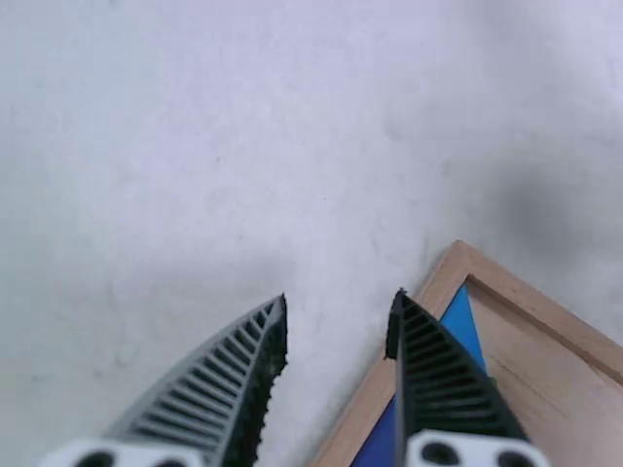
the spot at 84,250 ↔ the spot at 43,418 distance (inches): 2
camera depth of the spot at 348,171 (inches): 6
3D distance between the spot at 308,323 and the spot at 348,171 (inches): 2
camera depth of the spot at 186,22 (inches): 7
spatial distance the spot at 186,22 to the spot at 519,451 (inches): 7
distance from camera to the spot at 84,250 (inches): 6
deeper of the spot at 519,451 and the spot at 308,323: spot at 308,323
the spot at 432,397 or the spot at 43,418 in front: spot at 432,397
